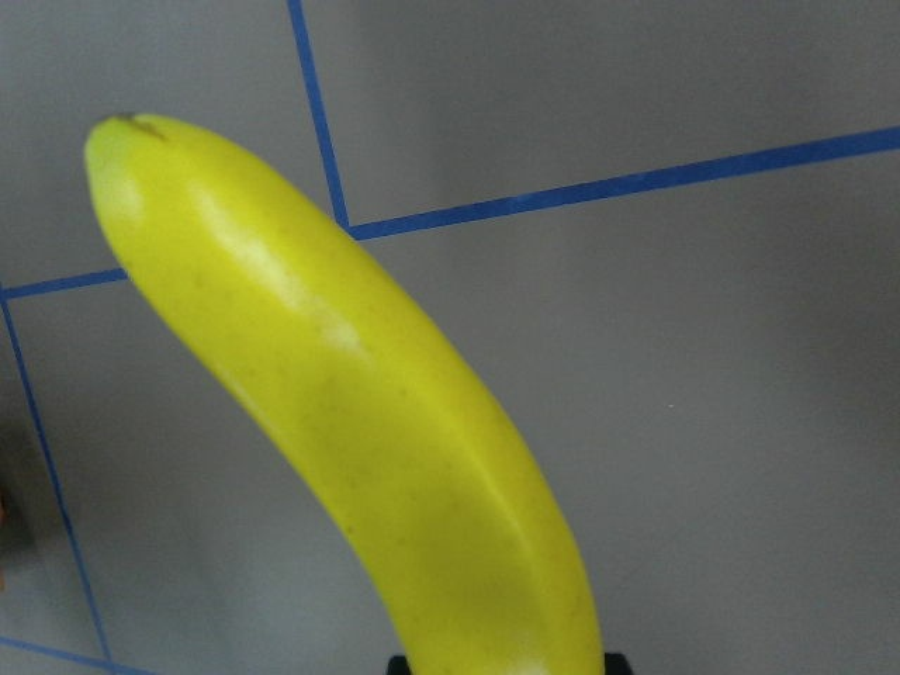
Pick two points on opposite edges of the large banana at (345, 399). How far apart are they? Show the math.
Actual span: about 3.9 cm
Edge pixels: (279, 448), (439, 333)
Span in pixels = sqrt((439 - 279)^2 + (448 - 333)^2) = 197 px
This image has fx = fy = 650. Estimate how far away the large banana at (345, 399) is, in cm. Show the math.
Depth = focal length * actual span / span in pixels = 650 * 3.9 / 197 = 12.9 cm
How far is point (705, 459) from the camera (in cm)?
36.2
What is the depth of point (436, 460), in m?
0.123
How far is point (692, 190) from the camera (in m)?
0.329
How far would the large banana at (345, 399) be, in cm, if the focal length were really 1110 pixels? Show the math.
Depth = focal length * actual span / span in pixels = 1110 * 3.9 / 197 = 22.0 cm
